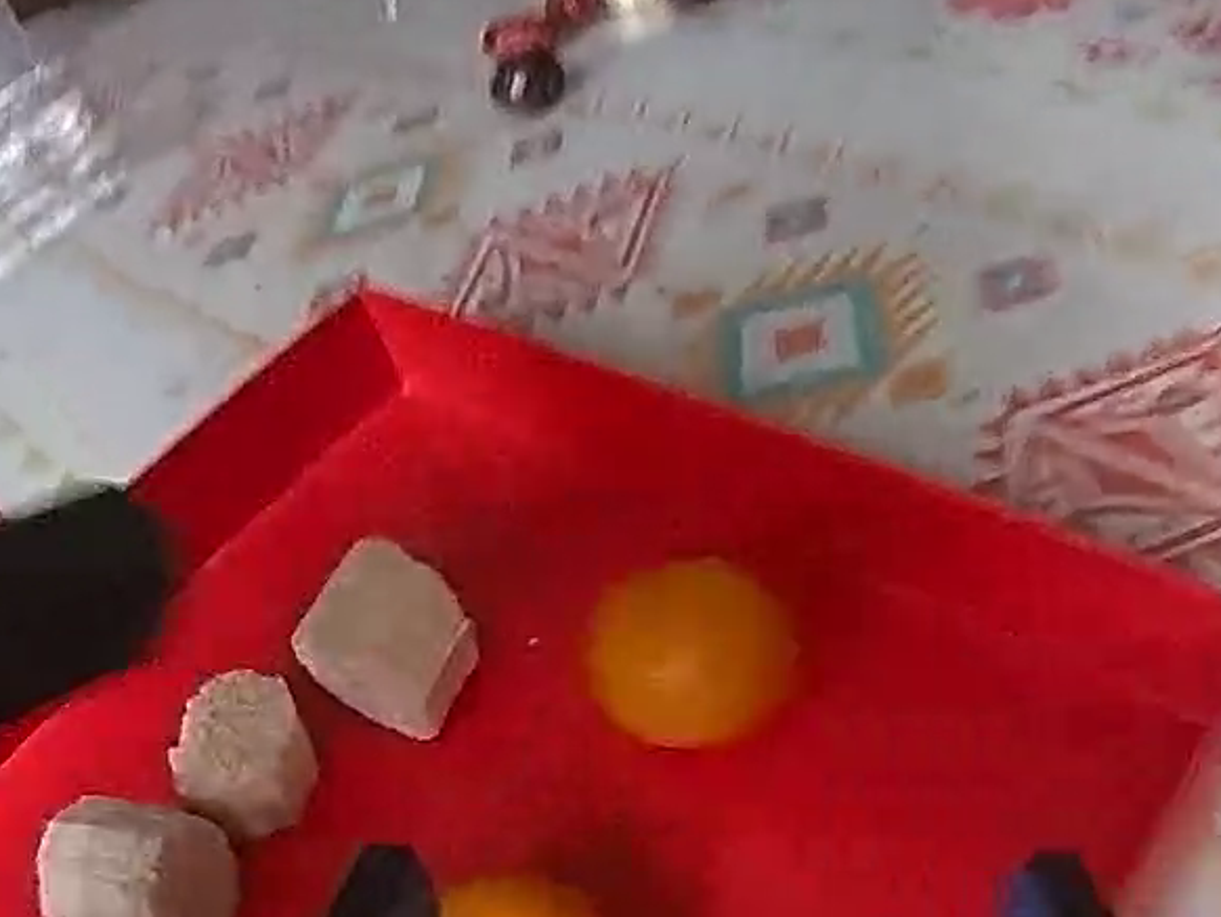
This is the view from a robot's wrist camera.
Could you tell me whether the orange at (691, 649) would fit into a gap 2 centimetres wide? Yes or no? -> No
Distance between the orange at (691, 649) and the red tray at (1005, 687) please
Answer in centimetres. -> 5.9 centimetres
